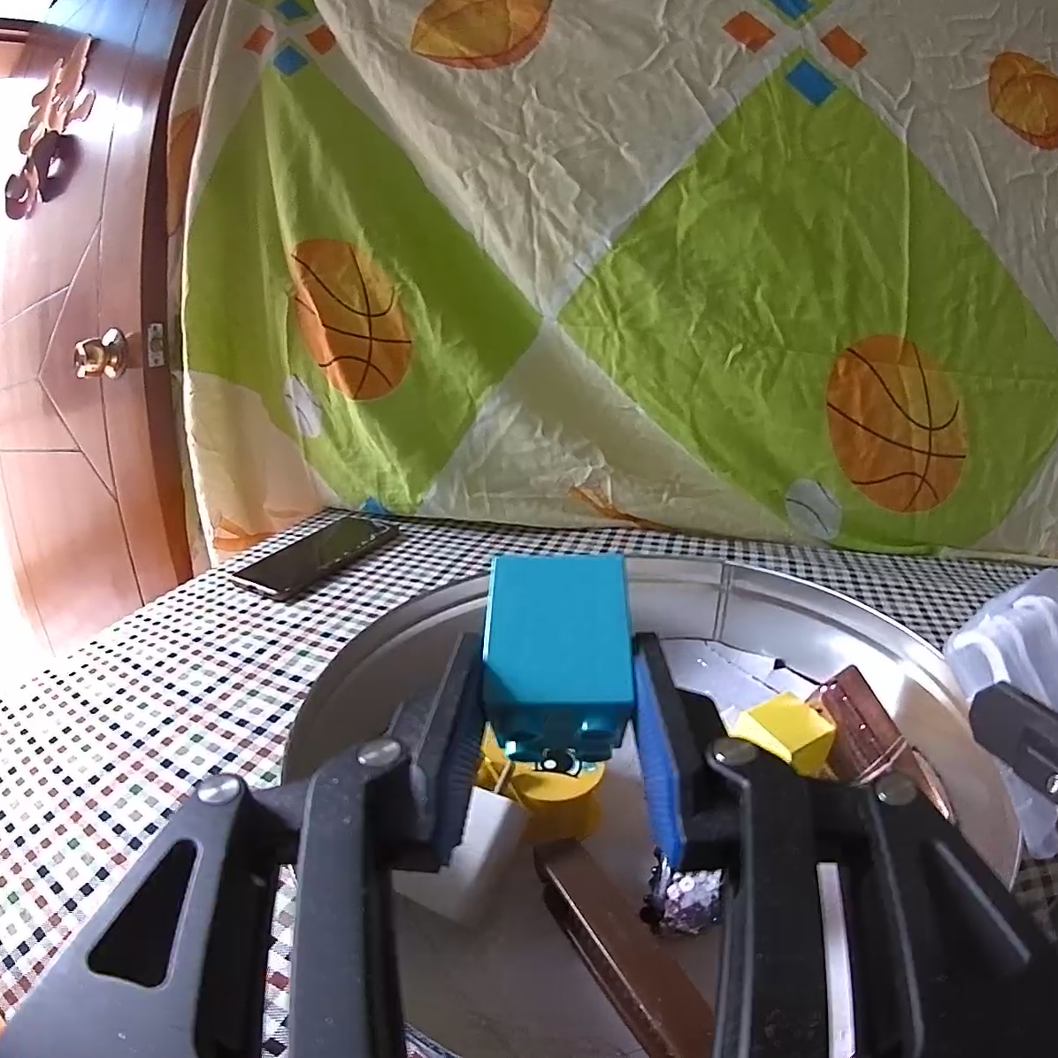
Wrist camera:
Because of the yellow cube @ (785,732), which side of the frame is the risky lane, left or right?
(A) right
(B) left
(A)
Splitting the image down the middle, would the right piece hold less or more of the round silver metal tray @ (361,670) than the left piece?
(A) more
(B) less
(B)
With the camera held level facing south, which way from centre lies the round silver metal tray @ (361,670), east or west?
(A) east
(B) west
(A)
To widen the gap between the teal rectangular plastic block @ (557,643) and the black phone @ (317,556), which way in the picture should the teal rectangular plastic block @ (557,643) be slid, left or right?
(A) right
(B) left
(A)
